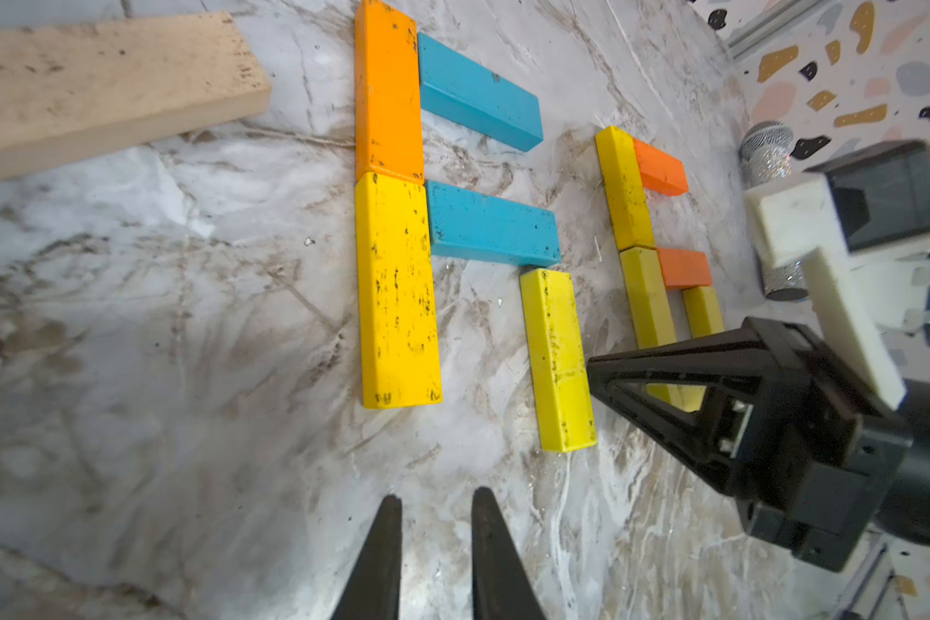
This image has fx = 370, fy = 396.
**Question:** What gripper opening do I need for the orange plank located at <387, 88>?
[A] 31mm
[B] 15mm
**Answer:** A

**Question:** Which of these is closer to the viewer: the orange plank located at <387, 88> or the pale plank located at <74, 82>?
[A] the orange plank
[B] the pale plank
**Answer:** B

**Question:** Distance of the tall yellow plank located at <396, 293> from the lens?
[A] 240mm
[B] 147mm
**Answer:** B

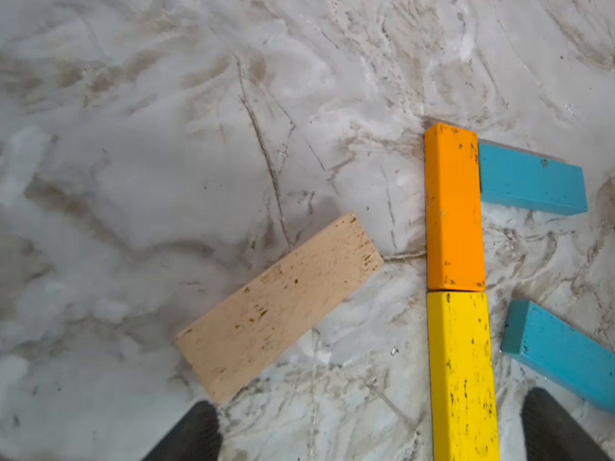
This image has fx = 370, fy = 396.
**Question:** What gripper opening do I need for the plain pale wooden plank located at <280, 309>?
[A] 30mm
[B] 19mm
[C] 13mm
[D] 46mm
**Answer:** A

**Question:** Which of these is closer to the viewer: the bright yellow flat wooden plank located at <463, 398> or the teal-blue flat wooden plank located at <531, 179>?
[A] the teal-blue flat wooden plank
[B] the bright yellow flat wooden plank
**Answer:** B

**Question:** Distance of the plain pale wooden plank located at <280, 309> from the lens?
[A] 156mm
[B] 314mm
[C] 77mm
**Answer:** A

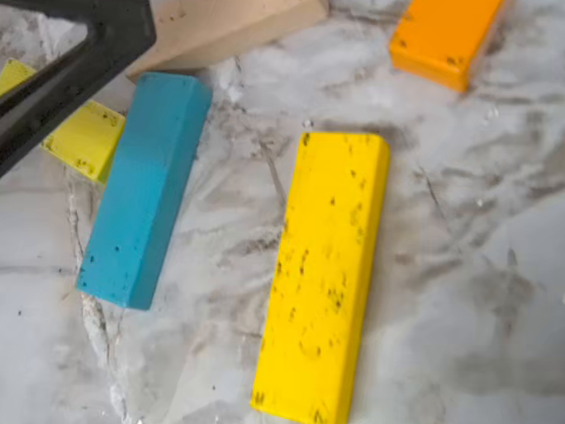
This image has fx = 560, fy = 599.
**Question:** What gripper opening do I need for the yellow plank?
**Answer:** 32mm

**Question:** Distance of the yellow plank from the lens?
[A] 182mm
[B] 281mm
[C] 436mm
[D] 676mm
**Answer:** A

